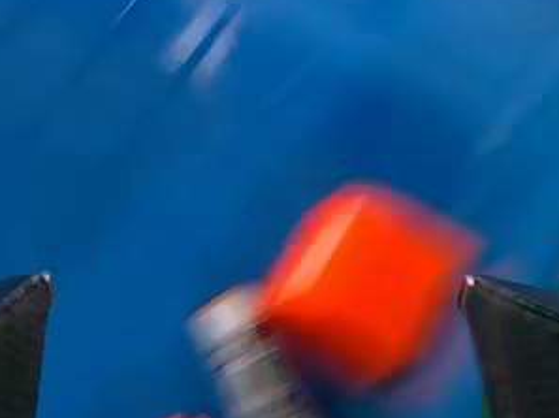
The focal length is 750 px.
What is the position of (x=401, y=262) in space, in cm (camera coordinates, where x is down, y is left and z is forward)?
(1.1, -2.4, 15.6)

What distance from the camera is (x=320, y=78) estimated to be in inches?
7.54

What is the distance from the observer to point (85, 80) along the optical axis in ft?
0.615

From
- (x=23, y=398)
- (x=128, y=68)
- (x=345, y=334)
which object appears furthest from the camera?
(x=128, y=68)

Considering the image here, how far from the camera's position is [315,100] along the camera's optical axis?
0.190 metres

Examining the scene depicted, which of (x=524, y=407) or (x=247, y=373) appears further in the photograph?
(x=247, y=373)

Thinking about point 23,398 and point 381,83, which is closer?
point 23,398

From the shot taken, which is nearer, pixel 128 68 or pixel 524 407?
pixel 524 407

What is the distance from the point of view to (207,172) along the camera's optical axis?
182 millimetres

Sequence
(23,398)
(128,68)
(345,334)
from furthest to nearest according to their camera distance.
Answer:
(128,68) > (345,334) > (23,398)

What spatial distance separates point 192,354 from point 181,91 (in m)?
0.067

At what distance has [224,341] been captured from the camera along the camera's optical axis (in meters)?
0.160

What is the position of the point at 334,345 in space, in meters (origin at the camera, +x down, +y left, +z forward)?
(0.028, -0.011, 0.155)

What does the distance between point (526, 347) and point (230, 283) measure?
90 millimetres

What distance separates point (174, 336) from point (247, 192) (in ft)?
0.128

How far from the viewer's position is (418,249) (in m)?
0.158

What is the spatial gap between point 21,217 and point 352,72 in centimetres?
8.9

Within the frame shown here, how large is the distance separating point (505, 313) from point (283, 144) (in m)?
0.095

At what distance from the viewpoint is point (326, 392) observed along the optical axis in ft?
0.545

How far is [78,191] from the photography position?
0.177m

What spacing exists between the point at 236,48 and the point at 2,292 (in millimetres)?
121

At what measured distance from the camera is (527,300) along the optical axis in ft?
0.310

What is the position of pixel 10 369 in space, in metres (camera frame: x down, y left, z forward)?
(0.018, 0.030, 0.079)
